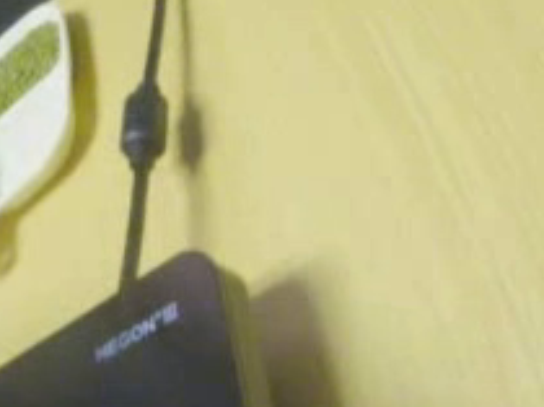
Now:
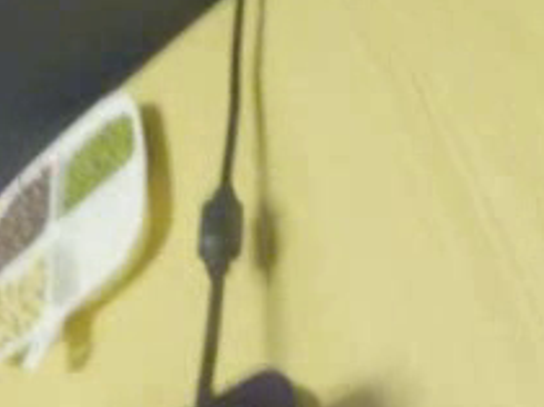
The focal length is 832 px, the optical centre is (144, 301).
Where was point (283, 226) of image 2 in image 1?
[209, 122]
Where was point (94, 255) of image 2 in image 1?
[18, 160]
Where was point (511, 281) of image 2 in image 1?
[442, 176]
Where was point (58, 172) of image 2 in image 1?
out of view
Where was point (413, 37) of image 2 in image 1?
out of view
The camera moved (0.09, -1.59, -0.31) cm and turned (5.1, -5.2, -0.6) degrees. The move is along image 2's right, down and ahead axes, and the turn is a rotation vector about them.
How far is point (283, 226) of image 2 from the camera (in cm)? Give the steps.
Same point in image 1: (209, 122)
Lens distortion: too large to triangulate
Depth by eye: about 38.2 cm
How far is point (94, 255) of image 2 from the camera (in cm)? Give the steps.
Same point in image 1: (18, 160)
Lens distortion: too large to triangulate
Depth by eye: about 47.7 cm
